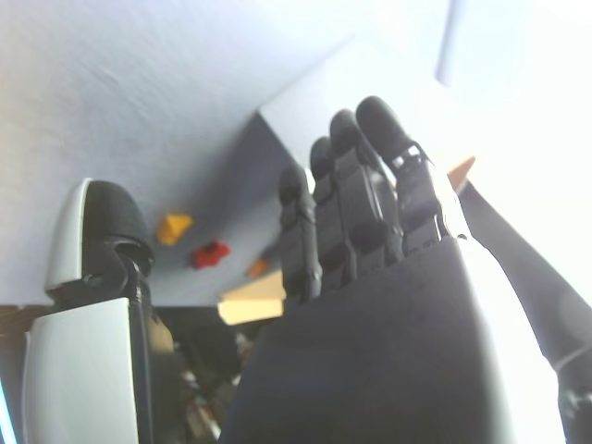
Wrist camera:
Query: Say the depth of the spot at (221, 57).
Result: 24.2 centimeters
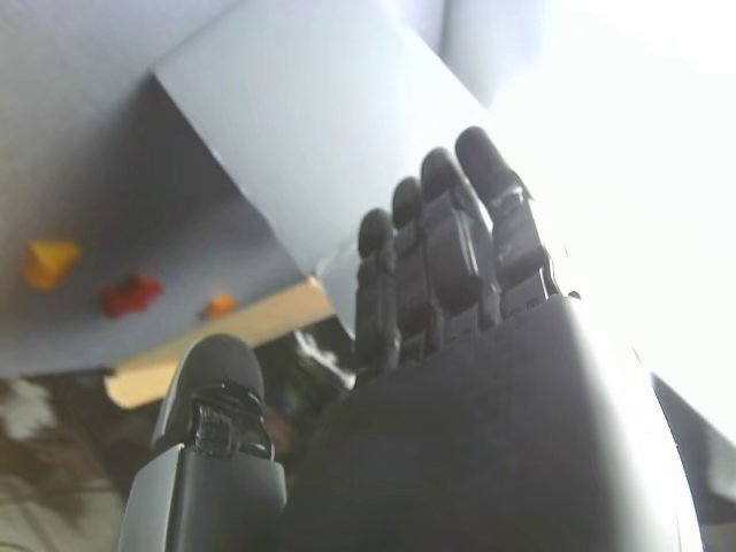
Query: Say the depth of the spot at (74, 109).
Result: 22.3 centimeters
